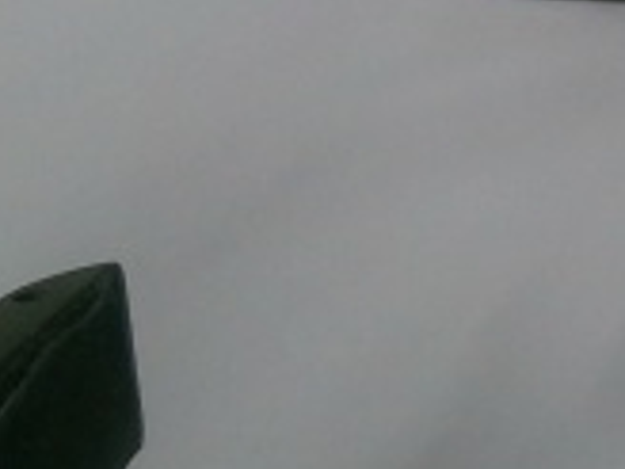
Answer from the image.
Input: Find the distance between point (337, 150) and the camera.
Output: 0.22 m from the camera.
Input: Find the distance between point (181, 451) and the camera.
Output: 0.17 m from the camera.
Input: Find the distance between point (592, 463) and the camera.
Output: 0.16 m from the camera.
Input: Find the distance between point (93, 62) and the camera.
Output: 0.25 m from the camera.
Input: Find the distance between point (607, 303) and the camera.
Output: 0.18 m from the camera.
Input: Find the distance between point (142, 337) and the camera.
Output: 0.19 m from the camera.
